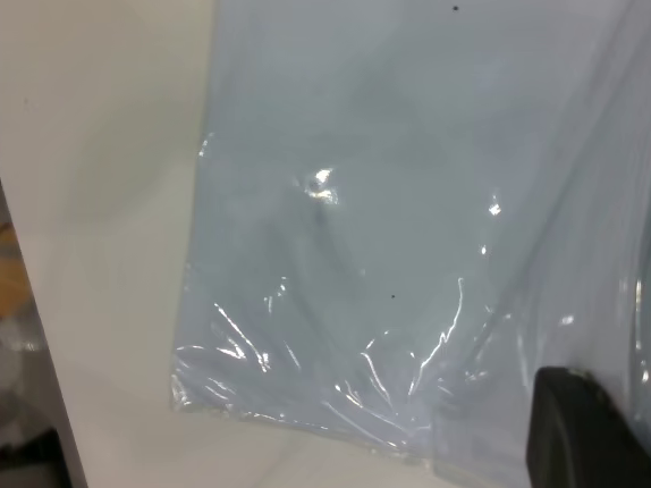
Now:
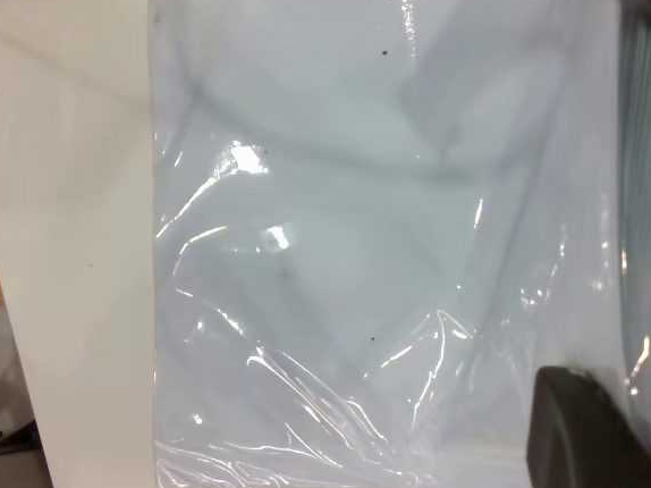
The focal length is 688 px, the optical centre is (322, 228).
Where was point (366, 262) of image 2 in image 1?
[424, 267]
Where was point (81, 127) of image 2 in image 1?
[115, 135]
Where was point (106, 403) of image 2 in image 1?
[143, 412]
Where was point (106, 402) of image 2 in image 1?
[143, 411]
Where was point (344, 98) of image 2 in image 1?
[398, 103]
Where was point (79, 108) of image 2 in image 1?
[114, 116]
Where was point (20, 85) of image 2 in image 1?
[51, 94]
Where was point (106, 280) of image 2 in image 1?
[143, 288]
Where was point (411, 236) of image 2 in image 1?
[471, 240]
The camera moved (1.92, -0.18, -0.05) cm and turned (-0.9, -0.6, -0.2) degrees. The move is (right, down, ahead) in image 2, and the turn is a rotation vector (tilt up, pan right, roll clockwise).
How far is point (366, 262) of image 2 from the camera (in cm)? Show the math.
Match in image 1: (424, 267)
Lens distortion: small
Corrected for the turn = (424, 267) rotated by (0.9, 0.6, 0.2) degrees = (431, 257)
Disparity in x = 431 - 366 = 65 px
Pixels from centre = 431 - 322 = 109 px
Depth = (focal length · move right - pixels from centre · move ahead) / disparity = (688 · 1.92 - 109 · (-0.05)) / 65 = (1320.96 - (-5.45)) / 65 = 1326.41 / 65 = 20.4 cm
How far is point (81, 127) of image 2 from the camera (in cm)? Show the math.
Match in image 1: (115, 135)
Lens distortion: small
Corrected for the turn = (115, 135) rotated by (0.9, 0.6, 0.2) degrees = (123, 124)
Disparity in x = 123 - 81 = 42 px
Pixels from centre = 123 - 322 = -199 px
Depth = (focal length · move right - pixels from centre · move ahead) / disparity = (688 · 1.92 - (-199) · (-0.05)) / 42 = (1320.96 - 9.95) / 42 = 1311.01 / 42 = 31.2 cm
